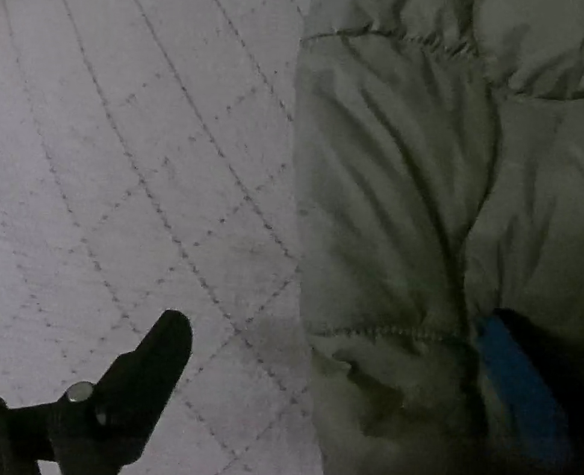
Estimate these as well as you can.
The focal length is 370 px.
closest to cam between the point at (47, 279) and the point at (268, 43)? The point at (47, 279).
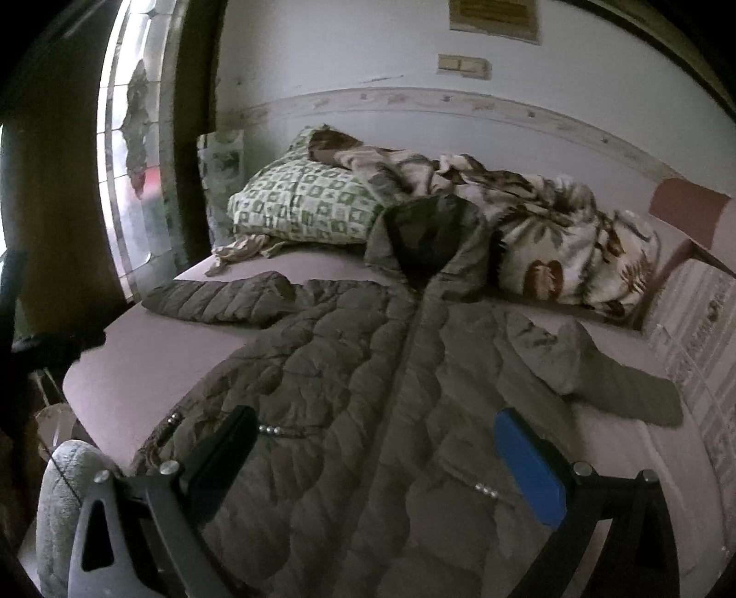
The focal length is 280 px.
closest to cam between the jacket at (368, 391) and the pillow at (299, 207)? The jacket.
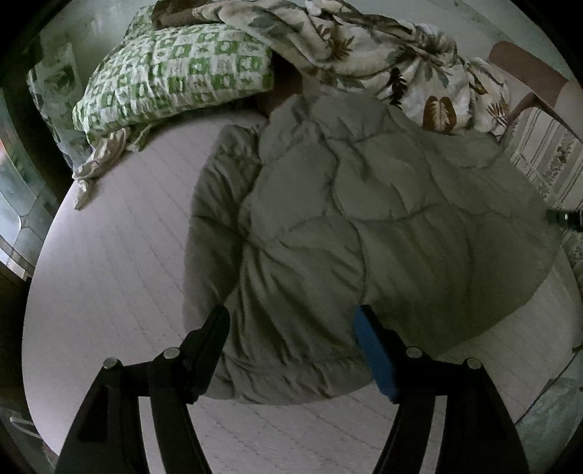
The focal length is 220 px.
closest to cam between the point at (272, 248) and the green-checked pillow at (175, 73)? The point at (272, 248).
